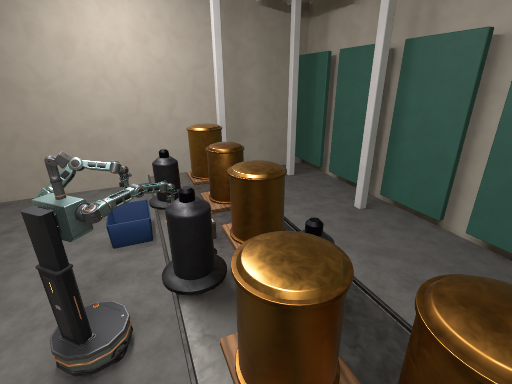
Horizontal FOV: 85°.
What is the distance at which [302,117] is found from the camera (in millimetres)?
6756

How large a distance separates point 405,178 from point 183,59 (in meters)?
4.674

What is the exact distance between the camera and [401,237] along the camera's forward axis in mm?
3954

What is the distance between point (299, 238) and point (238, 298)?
0.339m

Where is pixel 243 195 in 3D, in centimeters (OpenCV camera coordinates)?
(-9.2, 2.6, 207.4)

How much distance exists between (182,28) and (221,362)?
585.4cm

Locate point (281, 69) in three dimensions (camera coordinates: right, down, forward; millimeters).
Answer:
(589, -2831, 6497)

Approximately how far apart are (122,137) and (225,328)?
17.052 ft

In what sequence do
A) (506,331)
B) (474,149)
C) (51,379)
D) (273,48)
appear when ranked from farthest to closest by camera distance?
(273,48), (474,149), (51,379), (506,331)

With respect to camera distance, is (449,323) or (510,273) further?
(510,273)

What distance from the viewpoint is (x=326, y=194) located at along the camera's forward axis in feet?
17.892

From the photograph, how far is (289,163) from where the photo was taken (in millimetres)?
6423

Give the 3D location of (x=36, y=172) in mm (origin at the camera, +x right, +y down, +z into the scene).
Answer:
(-4149, -369, 5313)

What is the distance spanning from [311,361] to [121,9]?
6.106 metres

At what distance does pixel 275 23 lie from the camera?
609.6 centimetres

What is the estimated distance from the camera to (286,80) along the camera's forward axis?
21.768 ft

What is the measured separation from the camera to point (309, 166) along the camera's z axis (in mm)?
7213

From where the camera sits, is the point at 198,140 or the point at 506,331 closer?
the point at 506,331

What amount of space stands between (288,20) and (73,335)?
6.670m

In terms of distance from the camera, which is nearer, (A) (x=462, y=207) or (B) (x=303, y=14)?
(A) (x=462, y=207)

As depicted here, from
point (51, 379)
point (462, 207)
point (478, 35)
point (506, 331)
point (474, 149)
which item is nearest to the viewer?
point (506, 331)

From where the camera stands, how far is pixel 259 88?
6446 millimetres

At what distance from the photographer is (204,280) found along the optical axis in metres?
1.794
